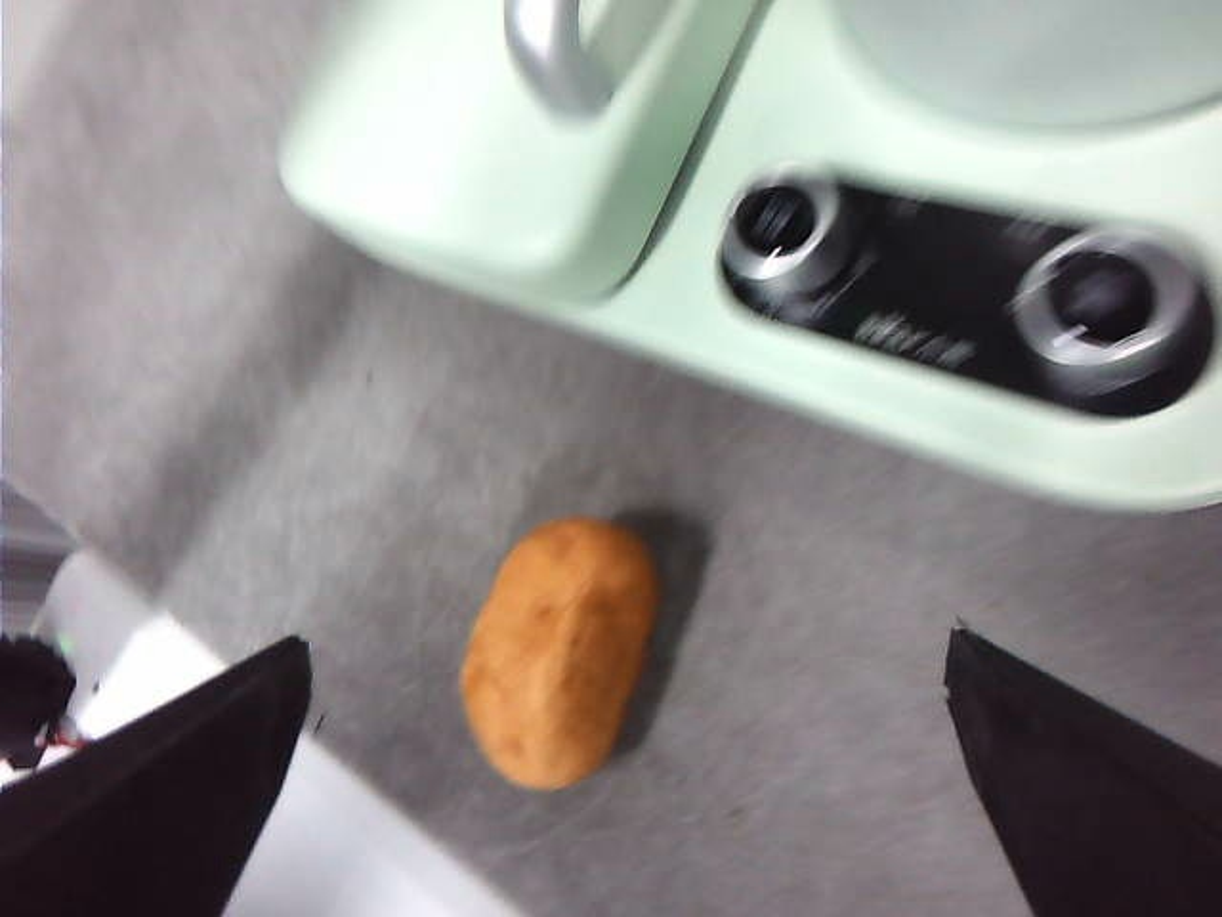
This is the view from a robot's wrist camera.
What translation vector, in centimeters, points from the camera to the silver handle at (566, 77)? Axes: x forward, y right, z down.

[25.0, -1.7, -11.0]

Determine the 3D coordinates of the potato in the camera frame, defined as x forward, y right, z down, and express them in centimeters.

[27.2, -2.0, 5.5]

